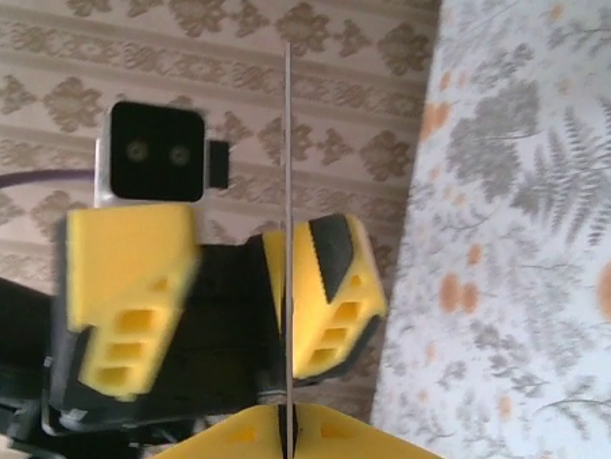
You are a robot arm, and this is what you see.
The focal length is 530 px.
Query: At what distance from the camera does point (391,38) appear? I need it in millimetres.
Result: 697
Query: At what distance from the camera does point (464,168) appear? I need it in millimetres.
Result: 523
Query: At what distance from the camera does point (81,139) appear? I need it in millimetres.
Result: 643
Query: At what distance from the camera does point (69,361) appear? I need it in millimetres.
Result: 137
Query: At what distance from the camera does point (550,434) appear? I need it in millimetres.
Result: 352
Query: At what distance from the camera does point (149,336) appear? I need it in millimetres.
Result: 142
